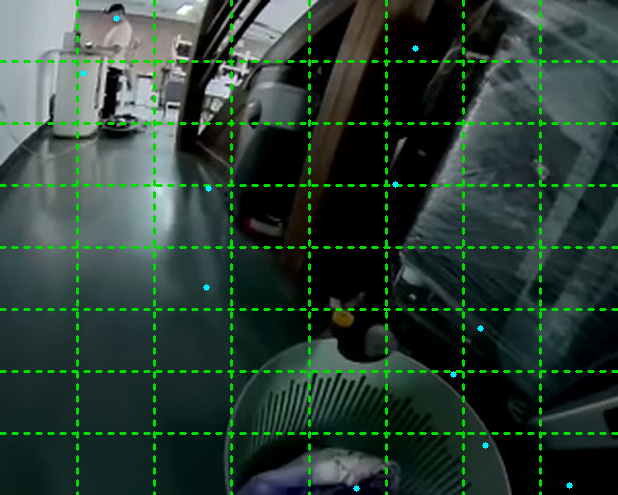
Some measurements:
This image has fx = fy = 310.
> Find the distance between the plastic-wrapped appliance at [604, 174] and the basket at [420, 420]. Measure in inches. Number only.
20.6
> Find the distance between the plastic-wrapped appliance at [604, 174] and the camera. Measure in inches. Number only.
15.9
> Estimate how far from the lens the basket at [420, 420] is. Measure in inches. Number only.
15.7
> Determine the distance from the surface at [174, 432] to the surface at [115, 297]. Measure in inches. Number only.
18.7
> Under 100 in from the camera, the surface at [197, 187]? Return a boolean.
true
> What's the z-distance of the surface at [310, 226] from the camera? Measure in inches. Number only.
41.3
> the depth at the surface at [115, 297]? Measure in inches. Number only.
32.1
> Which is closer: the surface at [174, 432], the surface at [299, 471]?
surface at [299, 471]
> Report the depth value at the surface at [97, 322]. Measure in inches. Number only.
28.0
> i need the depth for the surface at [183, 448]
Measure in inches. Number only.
18.5
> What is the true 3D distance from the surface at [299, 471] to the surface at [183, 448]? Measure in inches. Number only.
10.3
